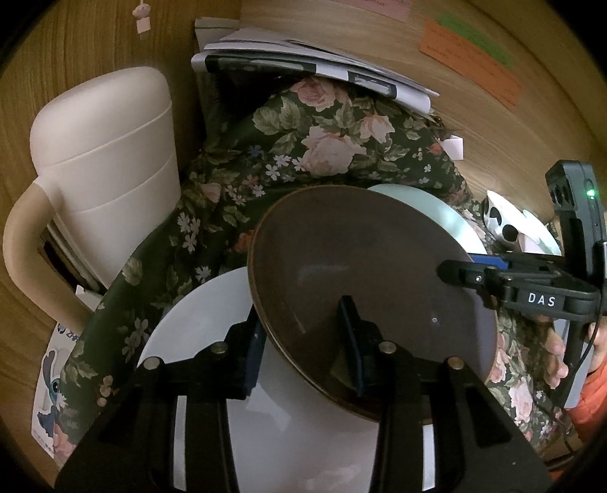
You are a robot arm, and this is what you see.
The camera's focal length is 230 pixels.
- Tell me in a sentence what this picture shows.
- It shows two black grippers around a brown plate, with other dishes, floral fabric and a cream pitcher-like container on a wooden surface.
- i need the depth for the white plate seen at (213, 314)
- ~123 millimeters
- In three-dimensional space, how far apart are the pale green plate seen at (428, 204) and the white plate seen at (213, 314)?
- ~270 millimeters
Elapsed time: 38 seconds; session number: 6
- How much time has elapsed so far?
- 38 seconds have elapsed.
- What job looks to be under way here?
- Plates are being handled with grippers, perhaps to stack or sort them.
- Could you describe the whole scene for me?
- A black gripper in the foreground is at a brown plate tilted above a large white plate, with a pale green-blue plate behind it. Dark floral fabric lies across a wooden surface, with a cream pitcher-like container on the left and folded papers at the top. On the right, a hand holds another black gripper device marked DAS.
